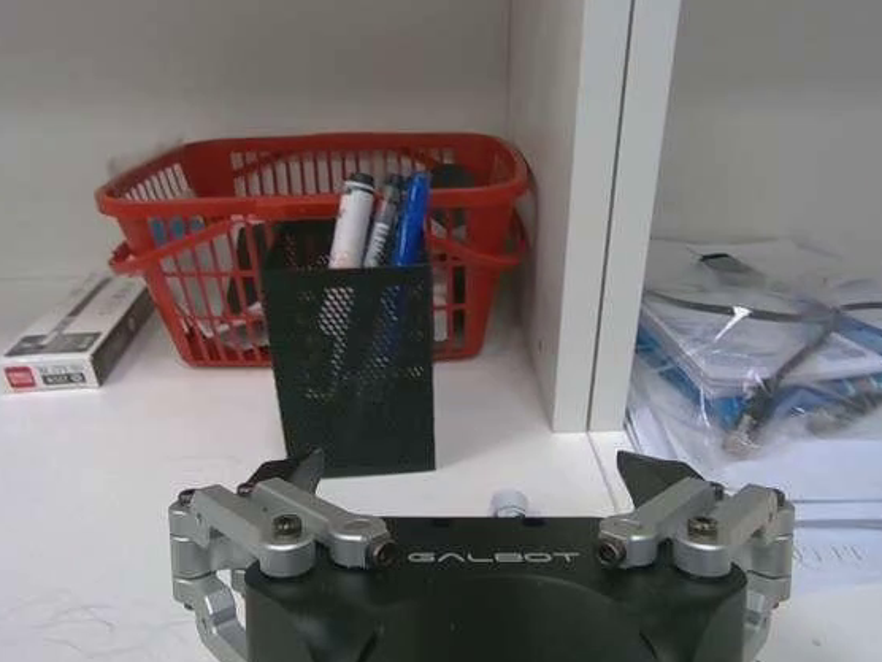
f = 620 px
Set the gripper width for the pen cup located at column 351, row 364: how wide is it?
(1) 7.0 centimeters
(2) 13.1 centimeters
1
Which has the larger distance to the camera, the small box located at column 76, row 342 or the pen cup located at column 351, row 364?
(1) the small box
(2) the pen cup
1
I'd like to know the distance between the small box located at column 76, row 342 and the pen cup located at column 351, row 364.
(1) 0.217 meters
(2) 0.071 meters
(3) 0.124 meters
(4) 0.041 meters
1
